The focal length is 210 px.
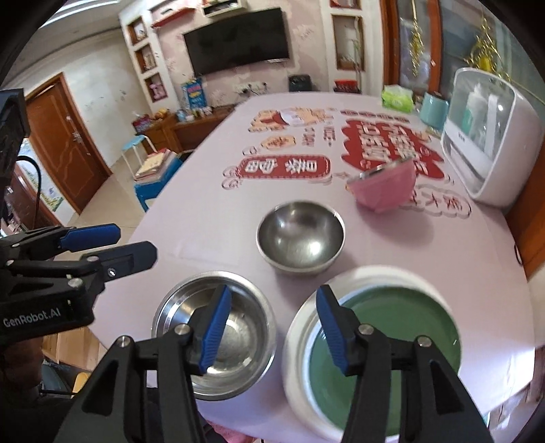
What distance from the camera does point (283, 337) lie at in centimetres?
23.1

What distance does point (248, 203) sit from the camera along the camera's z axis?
0.384 metres

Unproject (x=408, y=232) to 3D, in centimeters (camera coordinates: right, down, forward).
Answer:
(22.2, -0.4, 29.1)

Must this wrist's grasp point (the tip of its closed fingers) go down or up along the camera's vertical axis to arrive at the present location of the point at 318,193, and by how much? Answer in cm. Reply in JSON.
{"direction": "up", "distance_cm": 11.4}

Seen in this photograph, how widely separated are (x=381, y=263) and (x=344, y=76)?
6.616ft

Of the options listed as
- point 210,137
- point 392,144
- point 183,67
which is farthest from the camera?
point 183,67

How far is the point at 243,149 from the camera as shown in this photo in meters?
0.523

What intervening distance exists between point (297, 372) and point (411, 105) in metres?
0.930

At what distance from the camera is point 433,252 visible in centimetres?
26.0

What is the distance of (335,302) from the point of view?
103 mm

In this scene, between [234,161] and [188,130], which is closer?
[234,161]

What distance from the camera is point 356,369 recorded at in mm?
65

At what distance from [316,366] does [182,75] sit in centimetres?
276.9

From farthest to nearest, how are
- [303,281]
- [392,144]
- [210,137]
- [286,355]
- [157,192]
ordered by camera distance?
[157,192] > [210,137] > [392,144] > [303,281] > [286,355]

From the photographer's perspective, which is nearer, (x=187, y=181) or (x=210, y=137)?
(x=187, y=181)

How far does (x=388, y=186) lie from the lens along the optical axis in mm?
253

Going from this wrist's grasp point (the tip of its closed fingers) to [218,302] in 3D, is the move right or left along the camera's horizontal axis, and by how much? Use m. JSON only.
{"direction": "left", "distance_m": 0.030}

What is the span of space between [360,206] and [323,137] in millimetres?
271

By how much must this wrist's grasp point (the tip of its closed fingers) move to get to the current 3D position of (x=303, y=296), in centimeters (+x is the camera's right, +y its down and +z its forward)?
(3.7, 4.3, 13.1)

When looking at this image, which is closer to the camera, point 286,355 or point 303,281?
point 286,355

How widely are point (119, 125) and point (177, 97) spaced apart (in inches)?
57.11

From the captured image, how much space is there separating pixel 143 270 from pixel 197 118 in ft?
7.838

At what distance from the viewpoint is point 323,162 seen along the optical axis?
43.2 centimetres

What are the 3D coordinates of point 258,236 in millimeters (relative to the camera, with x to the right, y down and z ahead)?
(-19, 1, 259)

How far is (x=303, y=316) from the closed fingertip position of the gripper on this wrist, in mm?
116

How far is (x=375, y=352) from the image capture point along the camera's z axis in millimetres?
63

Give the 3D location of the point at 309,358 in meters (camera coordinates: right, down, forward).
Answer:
(0.037, 0.127, 0.185)
